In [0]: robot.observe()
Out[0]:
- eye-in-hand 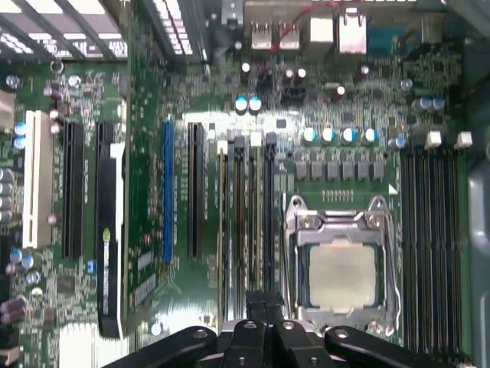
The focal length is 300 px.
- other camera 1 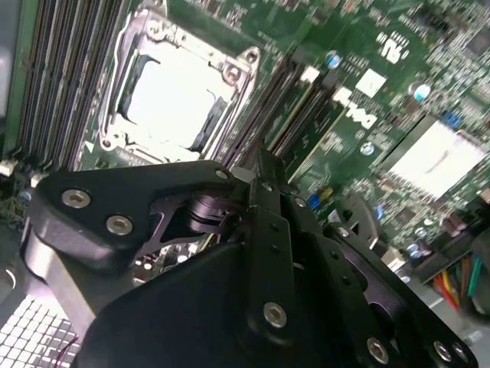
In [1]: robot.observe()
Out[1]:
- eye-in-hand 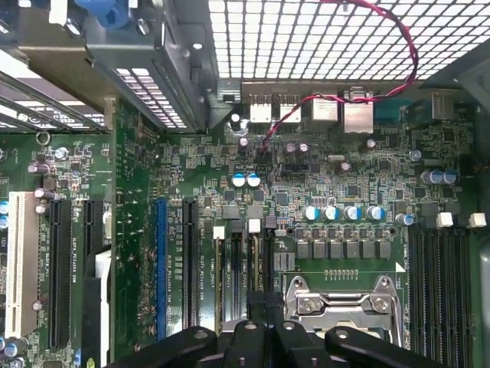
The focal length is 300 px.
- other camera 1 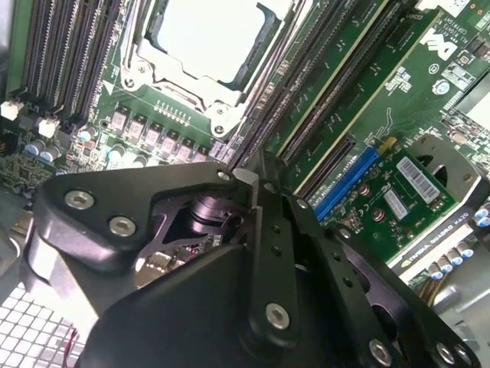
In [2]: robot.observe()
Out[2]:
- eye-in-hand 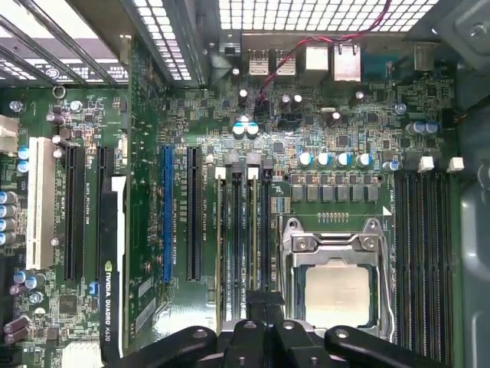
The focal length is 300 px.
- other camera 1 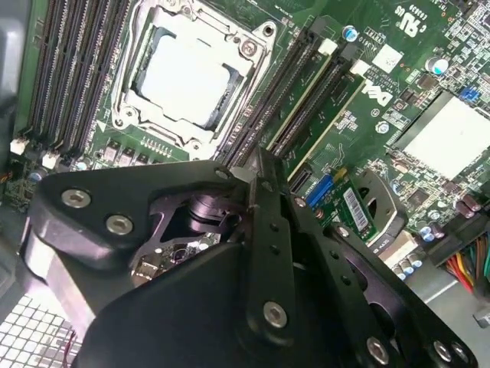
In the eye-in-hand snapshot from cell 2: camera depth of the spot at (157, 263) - 18.2 cm.
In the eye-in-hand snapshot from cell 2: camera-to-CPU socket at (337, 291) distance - 20.1 cm.
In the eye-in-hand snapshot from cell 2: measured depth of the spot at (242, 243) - 20.7 cm.
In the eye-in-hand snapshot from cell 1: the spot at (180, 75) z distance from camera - 11.7 cm.
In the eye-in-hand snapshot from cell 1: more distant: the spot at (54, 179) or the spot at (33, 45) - The spot at (54, 179).
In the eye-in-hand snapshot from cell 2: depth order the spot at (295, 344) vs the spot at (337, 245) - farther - The spot at (337, 245).
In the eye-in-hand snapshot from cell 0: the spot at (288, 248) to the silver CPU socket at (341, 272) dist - 3.7 cm.
